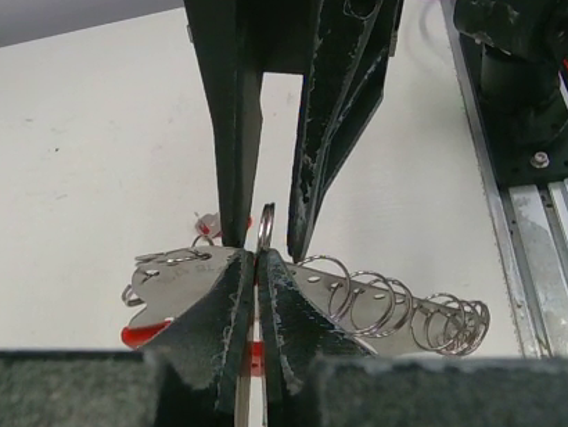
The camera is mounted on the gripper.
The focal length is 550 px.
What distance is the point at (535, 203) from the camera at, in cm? 44.3
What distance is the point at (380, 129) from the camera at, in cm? 51.6
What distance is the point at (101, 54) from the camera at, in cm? 69.0
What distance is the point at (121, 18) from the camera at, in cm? 79.1
